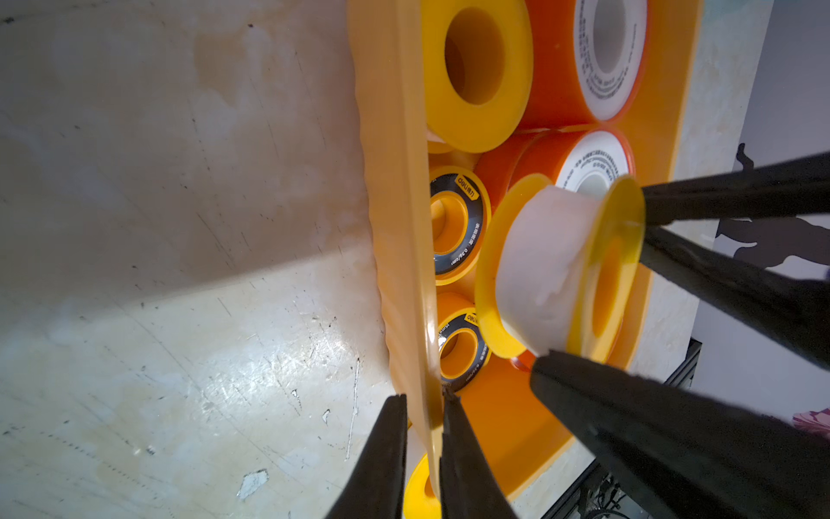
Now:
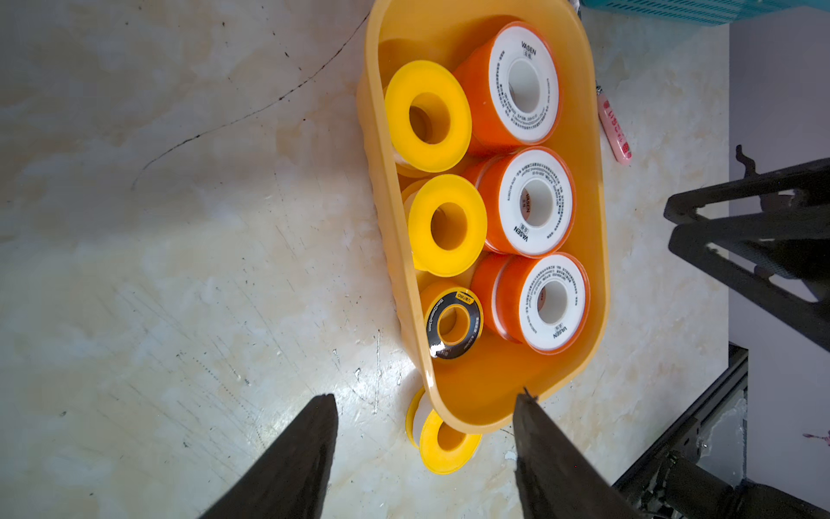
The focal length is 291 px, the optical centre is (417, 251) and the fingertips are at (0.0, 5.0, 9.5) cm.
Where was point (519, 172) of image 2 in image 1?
[579, 162]
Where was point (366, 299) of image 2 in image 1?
[343, 320]
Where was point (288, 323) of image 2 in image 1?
[221, 362]
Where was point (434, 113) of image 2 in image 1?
[475, 51]
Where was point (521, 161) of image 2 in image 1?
[585, 146]
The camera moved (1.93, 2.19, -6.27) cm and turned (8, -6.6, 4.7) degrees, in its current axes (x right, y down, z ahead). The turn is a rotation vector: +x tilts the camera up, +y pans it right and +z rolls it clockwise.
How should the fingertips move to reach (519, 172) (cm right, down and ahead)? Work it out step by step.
Match in image 1: (579, 162)
Lens distortion: small
With the camera's turn undone = (579, 162) rotated by (-8, 6.6, -4.7) degrees = (612, 185)
Parallax in x = 612 - 519 = 93 px
Pixels from centre = 612 - 417 = 195 px
Depth = (focal length · move right - pixels from centre · move ahead) / parallax = (291 · 1.93 - 195 · (-6.27)) / 93 = (561.63 - (-1222.65)) / 93 = 1784.28 / 93 = 19.2 cm
Right of the camera ≈ 6.7 cm
Down from the camera ≈ -4.8 cm
Offset = (right, down, depth) - fingertips = (6.7, -4.8, 19.2) - (0.0, 5.0, 9.5) = (6.7, -9.8, 9.7) cm
Between the fingers? no
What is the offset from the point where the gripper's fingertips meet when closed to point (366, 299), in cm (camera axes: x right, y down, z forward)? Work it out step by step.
Match in image 1: (343, 320)
Lens distortion: small
With the camera's turn undone = (343, 320) rotated by (-8, 6.6, -4.7) degrees = (383, 367)
Parallax in y = 367 - 299 = 68 px
Pixels from centre = 367 - 251 = 116 px
Depth = (focal length · move down - pixels from centre · move ahead) / parallax = (291 · 2.19 - 116 · (-6.27)) / 68 = (637.29 - (-727.32)) / 68 = 1364.61 / 68 = 20.1 cm
Right of the camera ≈ -3.5 cm
Down from the camera ≈ 3.1 cm
Offset = (right, down, depth) - fingertips = (-3.5, 3.1, 20.1) - (0.0, 5.0, 9.5) = (-3.5, -1.9, 10.6) cm
Between the fingers? no
